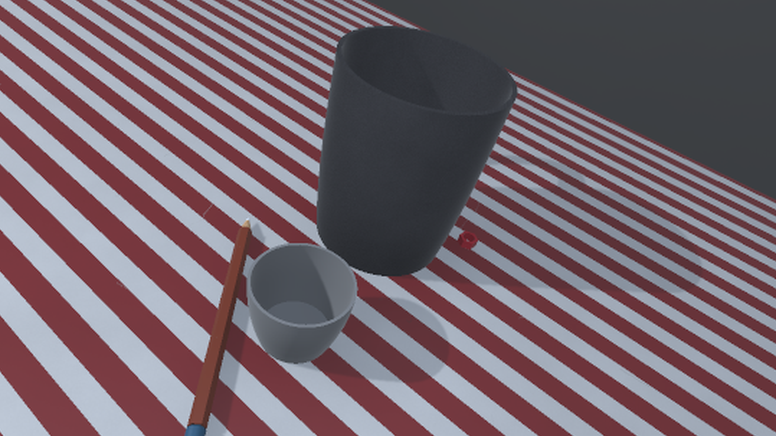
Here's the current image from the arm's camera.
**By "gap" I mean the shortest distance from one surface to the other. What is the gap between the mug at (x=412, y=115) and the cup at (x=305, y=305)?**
2.6 centimeters

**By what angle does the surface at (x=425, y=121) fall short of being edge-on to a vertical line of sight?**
0°

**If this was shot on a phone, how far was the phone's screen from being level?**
50°

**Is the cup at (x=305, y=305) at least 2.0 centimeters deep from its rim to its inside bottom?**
yes

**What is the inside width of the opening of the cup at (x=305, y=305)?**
4.2 centimeters

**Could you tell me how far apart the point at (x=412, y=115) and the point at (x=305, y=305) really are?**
10.1 centimeters

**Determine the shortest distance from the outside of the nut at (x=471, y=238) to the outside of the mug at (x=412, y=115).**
1.1 centimeters

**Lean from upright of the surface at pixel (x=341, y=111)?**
0°

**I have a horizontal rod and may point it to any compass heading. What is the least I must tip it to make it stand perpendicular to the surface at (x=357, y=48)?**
0°

